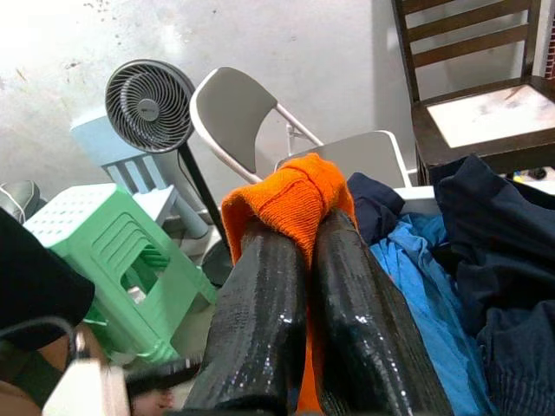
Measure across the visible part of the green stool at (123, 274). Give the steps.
Real size ≈ 54.8 cm
Opposite edges: (57, 196), (173, 333)
Size in the image = √((173 − 57)² + (333 − 196)²) = 180 px
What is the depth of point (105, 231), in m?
0.96
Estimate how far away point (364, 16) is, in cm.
108.7
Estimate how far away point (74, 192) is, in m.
1.06
